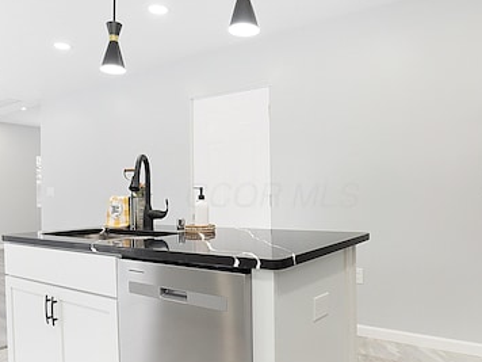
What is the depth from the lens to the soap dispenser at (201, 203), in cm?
197.7
